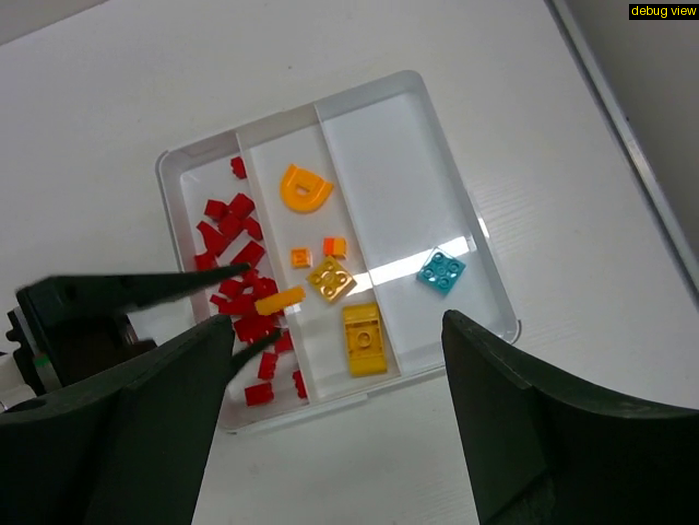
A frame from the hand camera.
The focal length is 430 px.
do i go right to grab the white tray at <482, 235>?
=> yes
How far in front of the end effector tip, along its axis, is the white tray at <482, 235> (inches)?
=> ~6.9 inches
